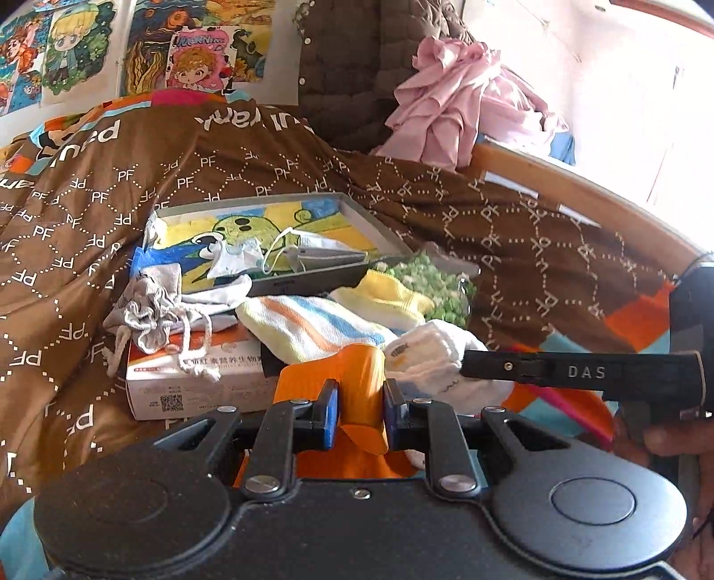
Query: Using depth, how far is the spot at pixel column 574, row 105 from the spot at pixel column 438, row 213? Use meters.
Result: 2.896m
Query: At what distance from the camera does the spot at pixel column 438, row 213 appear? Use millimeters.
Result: 571mm
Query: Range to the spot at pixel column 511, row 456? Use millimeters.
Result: 67mm
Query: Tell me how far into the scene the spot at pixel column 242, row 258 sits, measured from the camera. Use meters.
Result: 0.399m
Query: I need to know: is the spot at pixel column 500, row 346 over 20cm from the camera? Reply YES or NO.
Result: YES
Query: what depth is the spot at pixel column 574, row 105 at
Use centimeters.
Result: 213.4cm
